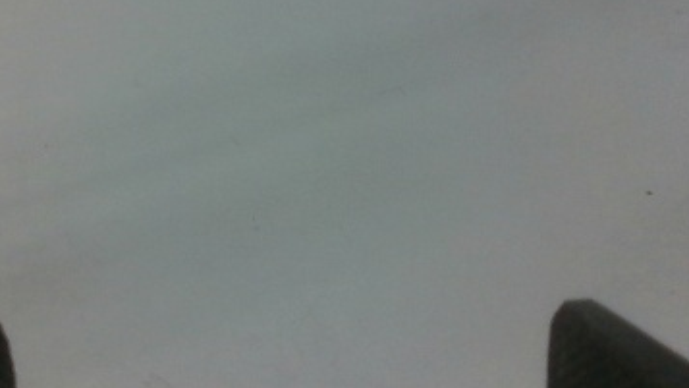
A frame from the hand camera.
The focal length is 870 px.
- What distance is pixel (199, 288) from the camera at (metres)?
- approximately 0.441 metres
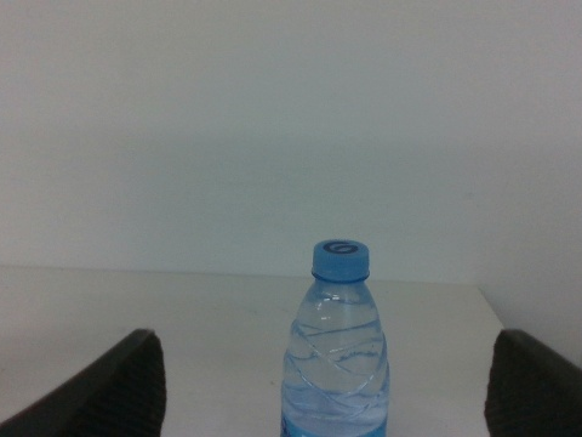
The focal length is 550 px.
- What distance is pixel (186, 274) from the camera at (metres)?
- approximately 0.667 metres
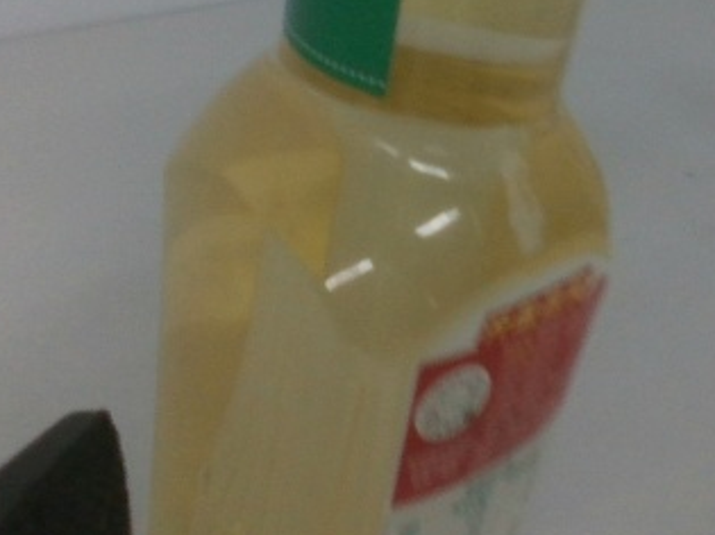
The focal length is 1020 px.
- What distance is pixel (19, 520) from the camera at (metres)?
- approximately 0.093 metres
